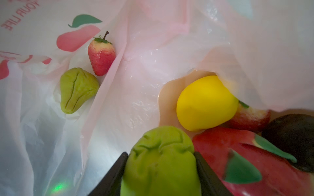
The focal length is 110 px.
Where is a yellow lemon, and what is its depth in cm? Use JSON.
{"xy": [205, 103], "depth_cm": 12.9}
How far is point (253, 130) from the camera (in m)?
0.147
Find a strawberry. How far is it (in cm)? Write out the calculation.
Position in the image: (101, 54)
Endpoints: (89, 58), (115, 49)
Span in the image = sqrt((115 - 89)^2 + (58 - 49)^2) = 28 px
True span: about 5.6 cm
Depth = focal length * true span / span in the image = 110 * 5.6 / 28 = 22.0 cm
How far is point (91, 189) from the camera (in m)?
0.243
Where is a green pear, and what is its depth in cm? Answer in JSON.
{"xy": [159, 169], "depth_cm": 7.0}
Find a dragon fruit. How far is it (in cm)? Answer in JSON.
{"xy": [220, 152], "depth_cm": 11.7}
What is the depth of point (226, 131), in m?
0.138
